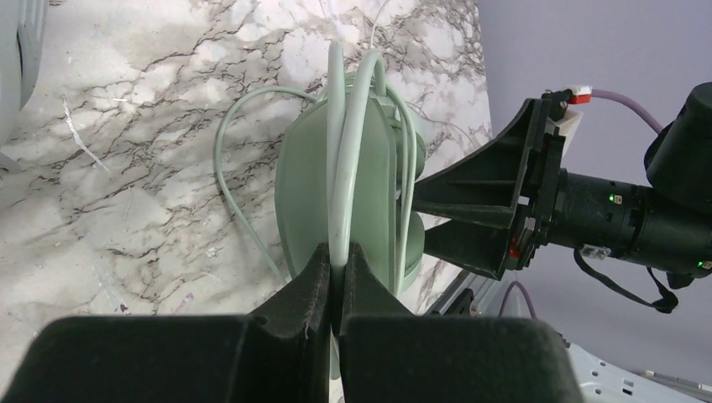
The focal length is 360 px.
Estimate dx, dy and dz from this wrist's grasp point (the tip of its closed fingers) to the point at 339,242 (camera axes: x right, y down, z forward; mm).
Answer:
(1, -7, -29)

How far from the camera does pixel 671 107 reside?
1.637 ft

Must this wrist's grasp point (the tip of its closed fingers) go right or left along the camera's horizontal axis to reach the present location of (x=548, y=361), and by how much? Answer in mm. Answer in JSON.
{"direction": "right", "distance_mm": 24}

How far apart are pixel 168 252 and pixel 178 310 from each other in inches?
1.58

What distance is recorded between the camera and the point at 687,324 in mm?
599

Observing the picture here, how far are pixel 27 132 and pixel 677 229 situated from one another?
15.01 inches

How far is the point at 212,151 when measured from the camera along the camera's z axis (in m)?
0.254

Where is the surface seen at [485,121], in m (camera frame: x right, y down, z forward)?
(0.212, -0.142, 0.609)

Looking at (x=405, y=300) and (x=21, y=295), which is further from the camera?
(x=405, y=300)

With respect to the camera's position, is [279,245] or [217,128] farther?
[279,245]

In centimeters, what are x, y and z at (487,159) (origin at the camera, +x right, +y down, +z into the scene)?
(9.3, -3.4, 26.4)

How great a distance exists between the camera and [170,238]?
235mm

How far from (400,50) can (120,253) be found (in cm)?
34.6

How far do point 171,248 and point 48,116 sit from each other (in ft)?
0.318

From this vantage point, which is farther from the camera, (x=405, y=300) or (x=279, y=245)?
(x=405, y=300)

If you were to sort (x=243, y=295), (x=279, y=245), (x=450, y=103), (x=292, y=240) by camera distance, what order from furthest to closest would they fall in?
1. (x=450, y=103)
2. (x=279, y=245)
3. (x=243, y=295)
4. (x=292, y=240)

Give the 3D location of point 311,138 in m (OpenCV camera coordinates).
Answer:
(-0.020, -0.029, 0.155)

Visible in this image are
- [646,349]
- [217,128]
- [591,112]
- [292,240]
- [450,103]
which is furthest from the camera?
[646,349]

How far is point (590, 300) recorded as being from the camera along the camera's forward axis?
681 millimetres

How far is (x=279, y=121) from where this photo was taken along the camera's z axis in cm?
29.5

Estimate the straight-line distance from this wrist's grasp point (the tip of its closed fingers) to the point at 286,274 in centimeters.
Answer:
17.0

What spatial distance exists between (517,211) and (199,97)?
0.242 metres

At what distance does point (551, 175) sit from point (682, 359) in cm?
63.8

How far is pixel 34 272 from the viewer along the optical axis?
0.184 metres

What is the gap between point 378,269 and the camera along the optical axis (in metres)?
0.152

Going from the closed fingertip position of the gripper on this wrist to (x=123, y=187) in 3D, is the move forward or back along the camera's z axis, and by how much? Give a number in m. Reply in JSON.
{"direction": "forward", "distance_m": 0.064}

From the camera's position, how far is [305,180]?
0.149 metres
